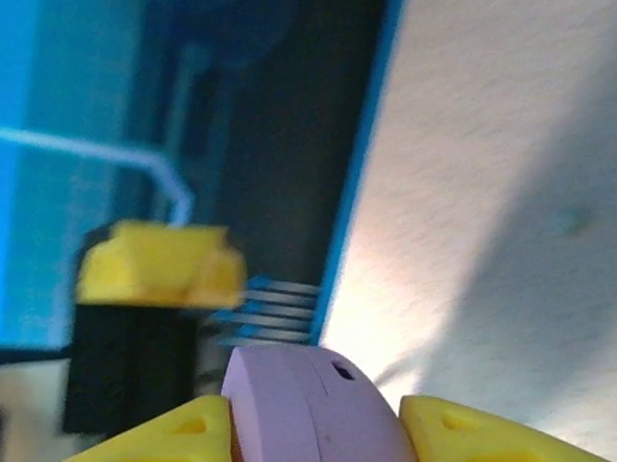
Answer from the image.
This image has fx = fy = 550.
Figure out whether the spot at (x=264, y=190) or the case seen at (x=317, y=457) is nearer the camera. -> The case seen at (x=317, y=457)
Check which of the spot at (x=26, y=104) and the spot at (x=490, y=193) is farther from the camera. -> The spot at (x=26, y=104)
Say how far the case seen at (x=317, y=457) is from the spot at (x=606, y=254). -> About 30.4 cm
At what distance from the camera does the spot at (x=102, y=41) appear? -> About 65.1 cm
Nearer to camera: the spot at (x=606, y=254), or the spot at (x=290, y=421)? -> The spot at (x=290, y=421)
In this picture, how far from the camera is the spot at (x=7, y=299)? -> About 69.4 cm
